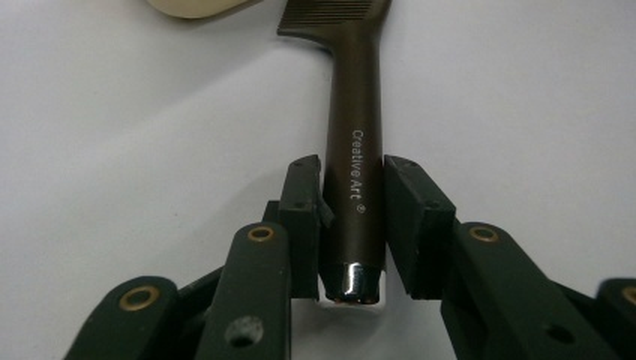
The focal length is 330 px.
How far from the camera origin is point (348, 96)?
10.5 centimetres

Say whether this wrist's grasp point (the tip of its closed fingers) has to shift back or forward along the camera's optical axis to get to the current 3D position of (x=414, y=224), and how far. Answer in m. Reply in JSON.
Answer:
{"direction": "back", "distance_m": 0.038}

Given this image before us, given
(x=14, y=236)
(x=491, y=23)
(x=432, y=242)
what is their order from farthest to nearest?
(x=491, y=23), (x=14, y=236), (x=432, y=242)

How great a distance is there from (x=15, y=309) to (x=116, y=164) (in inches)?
1.98

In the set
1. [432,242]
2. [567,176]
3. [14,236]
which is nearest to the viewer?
[432,242]

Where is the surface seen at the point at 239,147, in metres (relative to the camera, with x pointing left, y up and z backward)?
(0.029, 0.012, -0.121)

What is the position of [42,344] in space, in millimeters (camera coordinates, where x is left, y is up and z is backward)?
(75, -44, -88)

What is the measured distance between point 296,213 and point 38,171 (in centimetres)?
10.1

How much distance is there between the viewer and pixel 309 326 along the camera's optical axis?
9.4 cm

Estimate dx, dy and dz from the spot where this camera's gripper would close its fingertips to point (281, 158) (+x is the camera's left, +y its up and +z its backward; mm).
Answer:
(23, 10, -8)

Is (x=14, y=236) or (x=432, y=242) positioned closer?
(x=432, y=242)

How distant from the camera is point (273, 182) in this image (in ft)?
0.38

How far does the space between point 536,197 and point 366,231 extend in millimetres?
77

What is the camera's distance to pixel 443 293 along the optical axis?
0.249ft

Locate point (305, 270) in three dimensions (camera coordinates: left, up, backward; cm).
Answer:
(0.3, -2.1, -7.4)

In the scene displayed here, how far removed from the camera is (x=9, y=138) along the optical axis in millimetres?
117

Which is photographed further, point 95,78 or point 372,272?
point 95,78

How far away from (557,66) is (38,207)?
22.0cm

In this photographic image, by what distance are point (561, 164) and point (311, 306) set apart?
4.37 inches

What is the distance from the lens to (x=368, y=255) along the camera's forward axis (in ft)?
0.26

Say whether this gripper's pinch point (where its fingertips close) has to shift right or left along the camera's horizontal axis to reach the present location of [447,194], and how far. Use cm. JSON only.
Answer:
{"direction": "right", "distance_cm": 3.7}

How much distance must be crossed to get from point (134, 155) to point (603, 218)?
0.560 feet

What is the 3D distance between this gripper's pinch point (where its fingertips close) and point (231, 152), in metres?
0.04

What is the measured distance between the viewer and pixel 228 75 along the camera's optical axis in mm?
137

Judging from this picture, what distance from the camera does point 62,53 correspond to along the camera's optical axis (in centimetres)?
13.9

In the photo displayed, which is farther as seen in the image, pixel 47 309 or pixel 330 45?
pixel 330 45

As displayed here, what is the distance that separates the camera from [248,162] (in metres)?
0.12
